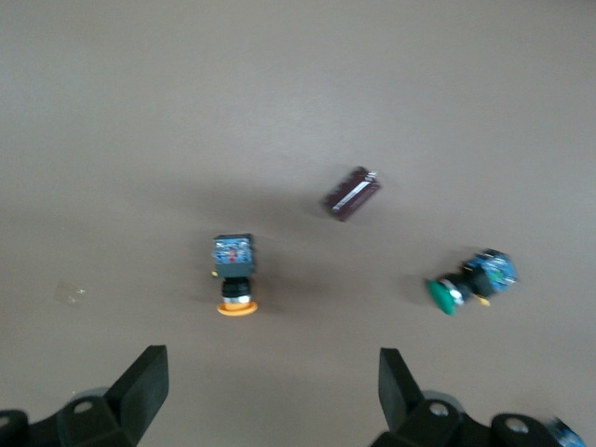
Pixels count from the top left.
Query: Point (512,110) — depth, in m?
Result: 0.350 meters from the camera.
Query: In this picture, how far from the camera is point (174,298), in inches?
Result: I'd estimate 15.1 inches.
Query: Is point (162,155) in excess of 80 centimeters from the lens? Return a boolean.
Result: False
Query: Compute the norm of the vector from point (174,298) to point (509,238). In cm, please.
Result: 35.8 centimeters or so.
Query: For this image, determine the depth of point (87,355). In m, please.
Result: Close to 0.395 meters.
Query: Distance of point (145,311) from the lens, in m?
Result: Close to 0.387 meters.
